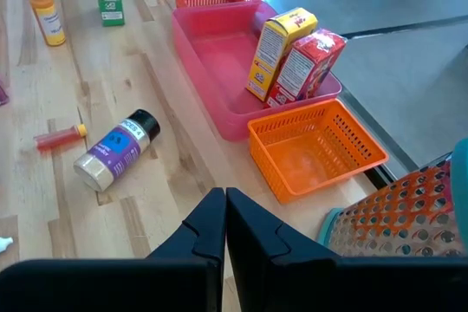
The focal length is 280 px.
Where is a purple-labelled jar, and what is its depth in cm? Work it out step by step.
Location: (102, 165)
Endpoints: (84, 181), (154, 118)
Size in the image = √((154 - 84)² + (181 - 118)²) = 94 px
Actual size ≈ 11.6 cm
Distance from the camera = focal length · actual size / size in the image = 280 · 11.6 / 94 = 34.6 cm
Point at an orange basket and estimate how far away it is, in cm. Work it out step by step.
Location: (314, 147)
Endpoints: (258, 165), (359, 124)
Size in the image = √((359 - 258)² + (165 - 124)²) = 109 px
Actual size ≈ 15.2 cm
Distance from the camera = focal length · actual size / size in the image = 280 · 15.2 / 109 = 39.0 cm
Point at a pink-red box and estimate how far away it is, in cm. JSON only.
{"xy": [315, 50], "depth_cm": 34.8}
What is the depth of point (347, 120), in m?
0.390
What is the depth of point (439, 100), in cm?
190.5
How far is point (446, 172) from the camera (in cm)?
20.3
